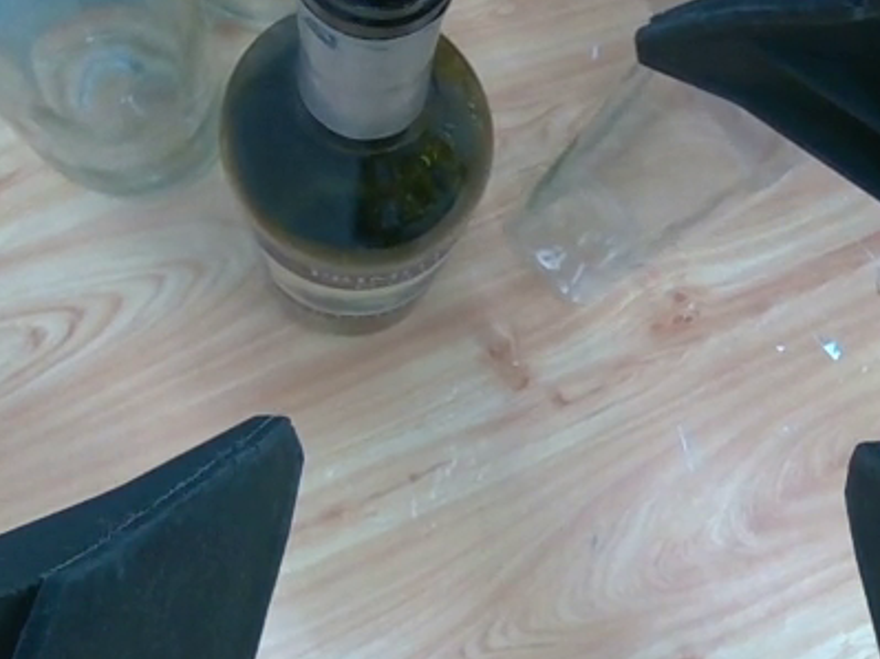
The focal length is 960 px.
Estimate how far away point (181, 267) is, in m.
0.417
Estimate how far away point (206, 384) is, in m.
0.414
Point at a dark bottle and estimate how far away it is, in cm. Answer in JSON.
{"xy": [358, 111], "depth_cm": 20.2}
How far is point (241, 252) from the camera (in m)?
0.424
